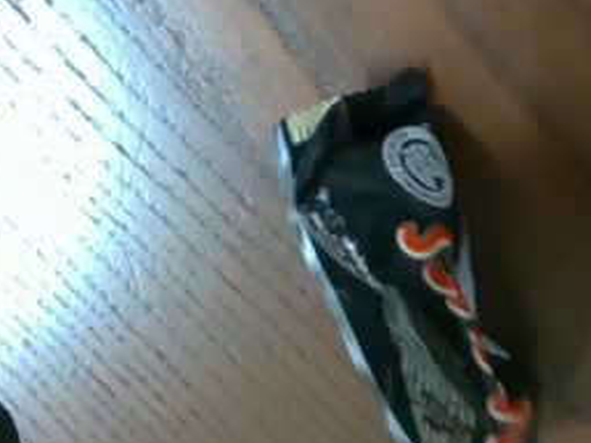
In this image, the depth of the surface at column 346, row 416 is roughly 16.6 cm.
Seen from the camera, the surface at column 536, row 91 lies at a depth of 13.5 cm.
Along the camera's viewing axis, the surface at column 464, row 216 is 14.6 cm out.
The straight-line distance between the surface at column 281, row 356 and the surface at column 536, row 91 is 7.6 cm.
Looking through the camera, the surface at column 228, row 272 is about 16.0 cm away.
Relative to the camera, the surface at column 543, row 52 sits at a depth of 13.3 cm.
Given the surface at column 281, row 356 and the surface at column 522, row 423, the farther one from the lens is the surface at column 281, row 356.
